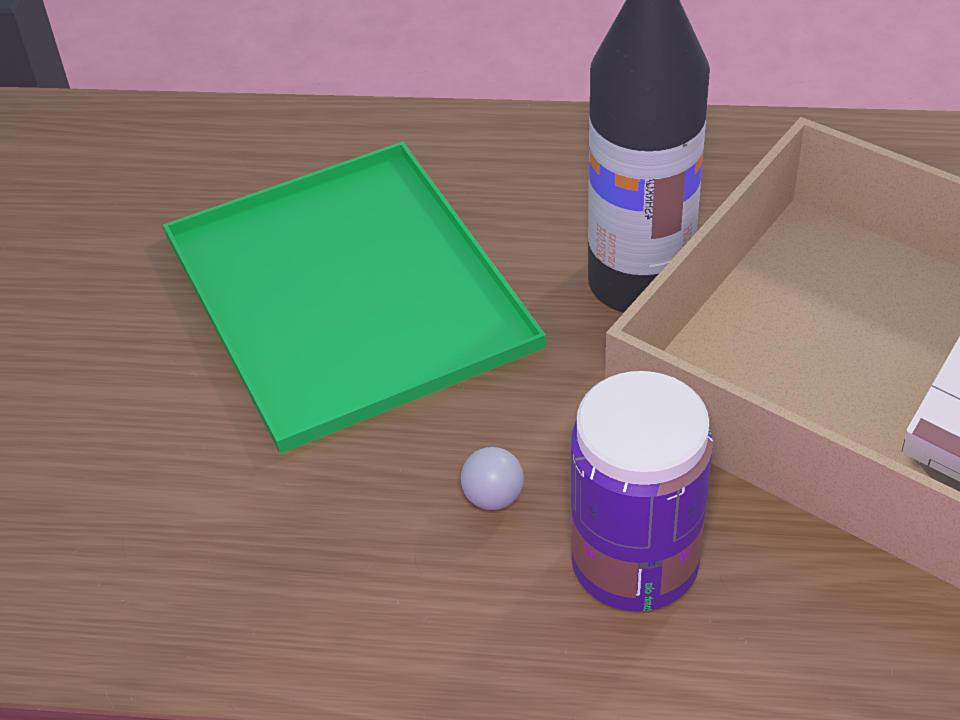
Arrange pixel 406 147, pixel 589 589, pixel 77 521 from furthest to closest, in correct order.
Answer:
pixel 406 147
pixel 77 521
pixel 589 589

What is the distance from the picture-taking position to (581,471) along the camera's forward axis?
817 millimetres

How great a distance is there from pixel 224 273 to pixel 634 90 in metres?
0.354

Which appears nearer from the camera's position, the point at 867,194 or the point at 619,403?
the point at 619,403

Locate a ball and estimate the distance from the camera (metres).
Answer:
(492, 478), 0.918 metres

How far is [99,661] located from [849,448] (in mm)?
462

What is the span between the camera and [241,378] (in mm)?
1027

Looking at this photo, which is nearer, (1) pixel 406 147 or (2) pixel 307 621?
(2) pixel 307 621

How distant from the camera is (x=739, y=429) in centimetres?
92.3

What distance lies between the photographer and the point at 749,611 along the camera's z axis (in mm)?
887

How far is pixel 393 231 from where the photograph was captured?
44.21 inches

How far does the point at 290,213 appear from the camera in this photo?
3.747 feet

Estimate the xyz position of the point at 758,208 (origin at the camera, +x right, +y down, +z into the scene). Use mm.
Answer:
(200, -109, 1067)

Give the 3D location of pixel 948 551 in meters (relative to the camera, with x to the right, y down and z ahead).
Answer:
(0.277, 0.113, 0.875)

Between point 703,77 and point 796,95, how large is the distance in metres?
1.544

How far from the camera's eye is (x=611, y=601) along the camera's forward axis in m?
0.883

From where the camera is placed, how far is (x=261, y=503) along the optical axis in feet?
3.144

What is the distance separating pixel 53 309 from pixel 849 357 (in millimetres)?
572
